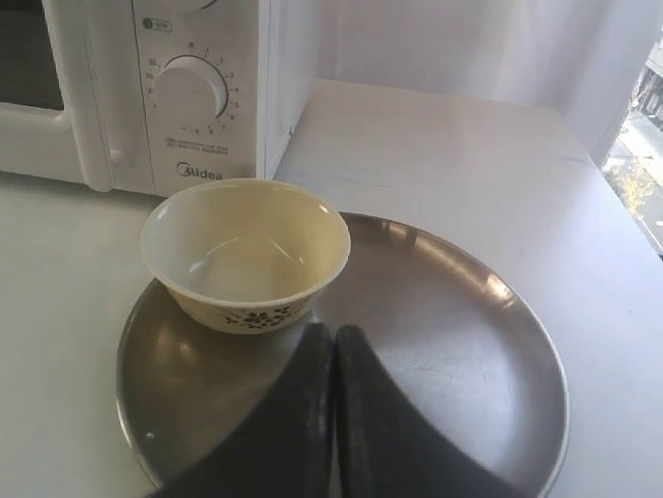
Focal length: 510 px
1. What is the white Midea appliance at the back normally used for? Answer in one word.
Heating
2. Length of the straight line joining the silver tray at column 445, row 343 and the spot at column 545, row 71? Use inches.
22.7in.
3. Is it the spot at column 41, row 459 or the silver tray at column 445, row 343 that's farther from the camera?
The silver tray at column 445, row 343.
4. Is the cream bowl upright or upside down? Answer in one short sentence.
The cream bowl is upright.
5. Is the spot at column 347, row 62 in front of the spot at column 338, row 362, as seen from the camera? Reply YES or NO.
NO.
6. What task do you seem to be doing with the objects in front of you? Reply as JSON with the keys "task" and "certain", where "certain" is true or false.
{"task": "moving the cream bowl onto or off the round metal tray", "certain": false}
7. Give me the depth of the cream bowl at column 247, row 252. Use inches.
14.8in.
